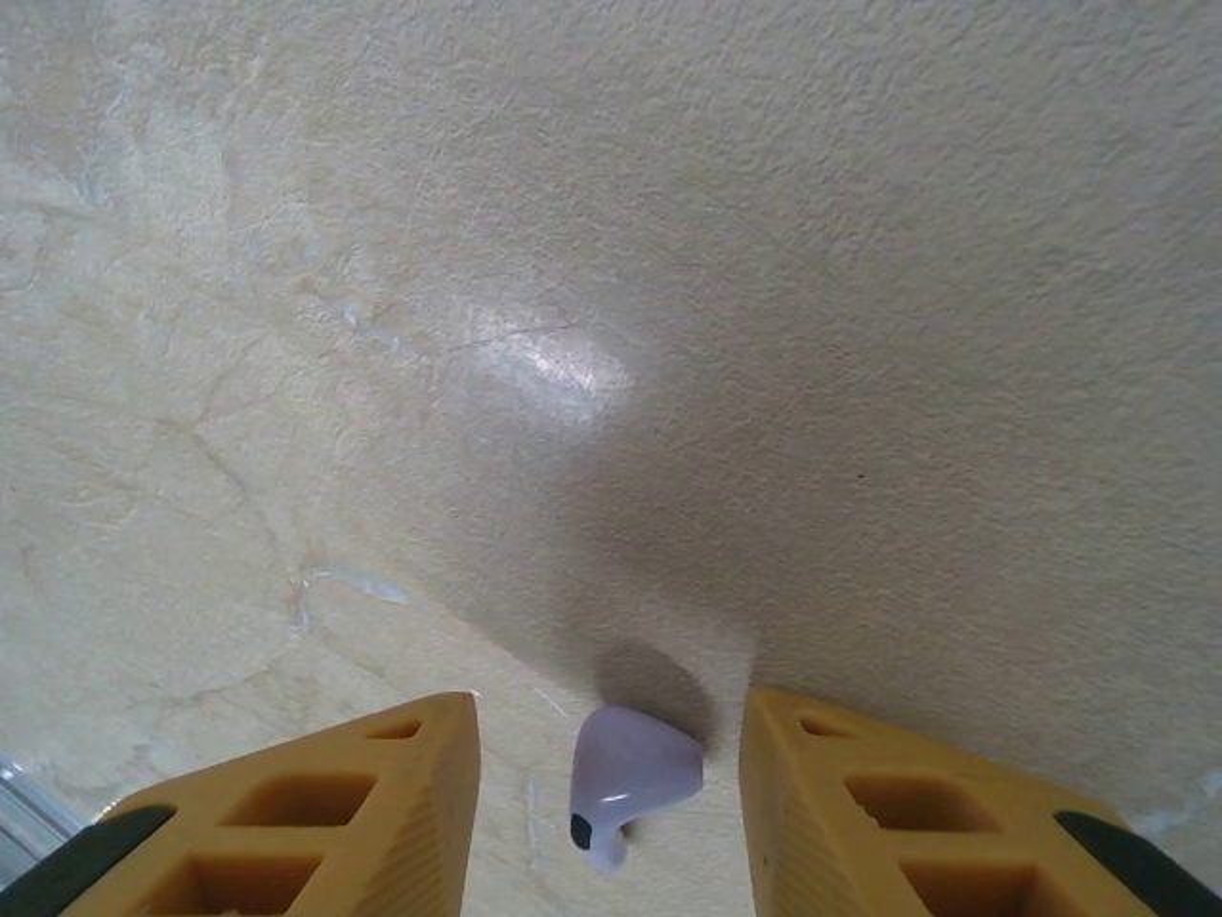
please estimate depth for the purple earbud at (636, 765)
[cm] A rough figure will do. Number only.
9
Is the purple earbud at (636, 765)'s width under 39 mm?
yes
